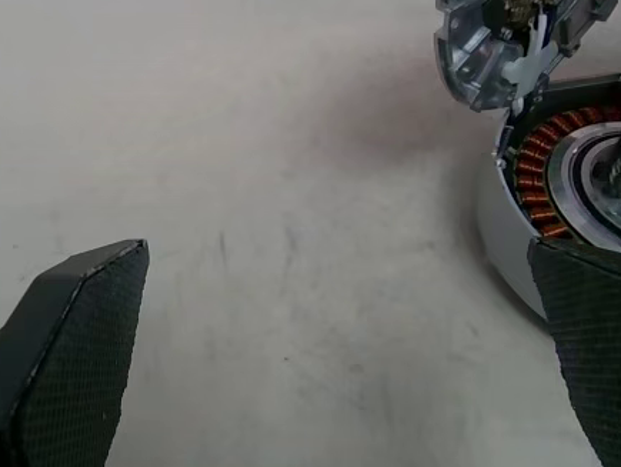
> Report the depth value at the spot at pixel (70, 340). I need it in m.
0.068 meters
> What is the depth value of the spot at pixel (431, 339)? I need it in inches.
6.3 inches
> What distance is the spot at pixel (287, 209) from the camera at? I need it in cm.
18.6 centimeters
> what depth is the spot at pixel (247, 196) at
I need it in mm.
188 millimeters
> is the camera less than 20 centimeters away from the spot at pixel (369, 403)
yes
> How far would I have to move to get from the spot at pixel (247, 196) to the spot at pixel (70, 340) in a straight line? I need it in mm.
123 millimeters
